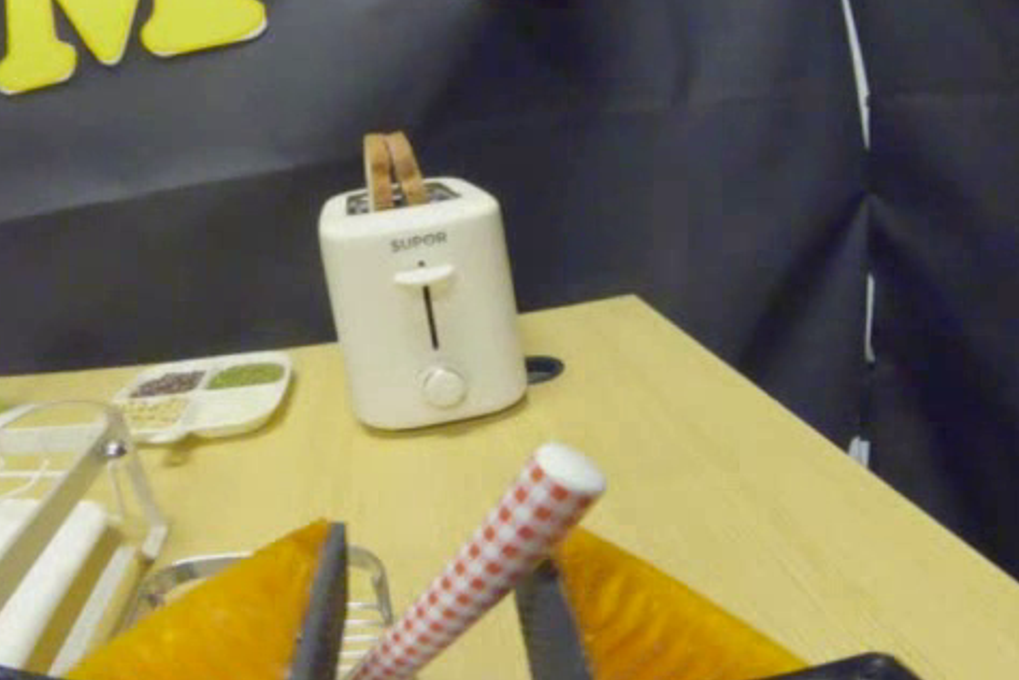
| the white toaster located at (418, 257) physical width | 0.124 meters |
